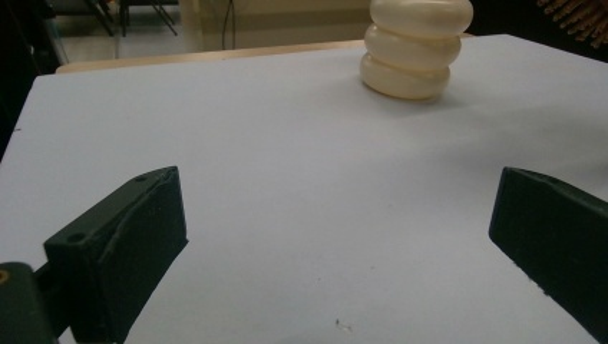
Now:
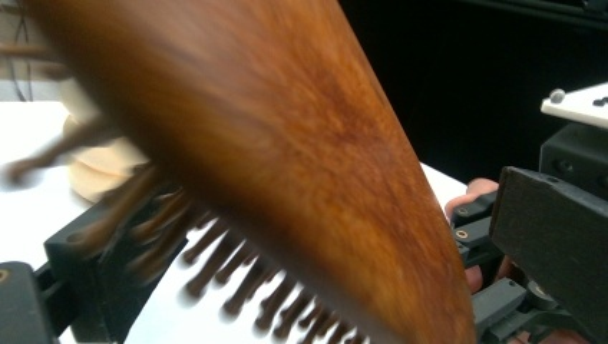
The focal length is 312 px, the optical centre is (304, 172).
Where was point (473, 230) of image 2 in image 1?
out of view
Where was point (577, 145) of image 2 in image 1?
out of view
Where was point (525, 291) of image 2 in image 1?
out of view
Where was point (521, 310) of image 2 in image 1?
out of view
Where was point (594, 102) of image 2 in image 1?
out of view
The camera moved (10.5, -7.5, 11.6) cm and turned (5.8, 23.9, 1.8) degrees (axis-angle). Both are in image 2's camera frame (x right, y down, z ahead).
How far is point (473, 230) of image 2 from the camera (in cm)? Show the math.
Same point in image 1: out of view, so can't triangulate
Estimated depth ≈ 15.3 cm
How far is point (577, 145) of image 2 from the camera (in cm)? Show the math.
Same point in image 1: out of view, so can't triangulate
Estimated depth ≈ 14.8 cm
